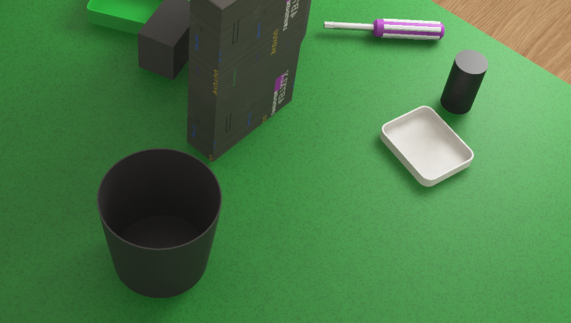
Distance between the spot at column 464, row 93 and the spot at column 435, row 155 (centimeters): 6.8 centimeters
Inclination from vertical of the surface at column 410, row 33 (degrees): 21 degrees
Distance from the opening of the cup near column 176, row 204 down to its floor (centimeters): 8.4 centimeters
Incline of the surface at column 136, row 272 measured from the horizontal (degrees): 85 degrees
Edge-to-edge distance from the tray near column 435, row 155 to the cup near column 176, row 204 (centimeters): 20.4 centimeters
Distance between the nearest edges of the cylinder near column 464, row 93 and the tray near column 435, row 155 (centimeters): 1.9 centimeters
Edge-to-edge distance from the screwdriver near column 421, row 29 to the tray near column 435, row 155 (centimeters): 9.7 centimeters
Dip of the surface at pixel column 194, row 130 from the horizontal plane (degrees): 90 degrees
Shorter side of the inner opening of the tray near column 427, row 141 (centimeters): 5.9 centimeters
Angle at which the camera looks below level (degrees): 52 degrees
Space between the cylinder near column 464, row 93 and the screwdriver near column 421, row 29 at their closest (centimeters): 6.5 centimeters
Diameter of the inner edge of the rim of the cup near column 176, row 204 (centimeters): 9.3 centimeters
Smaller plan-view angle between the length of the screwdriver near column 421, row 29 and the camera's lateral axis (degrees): 2 degrees
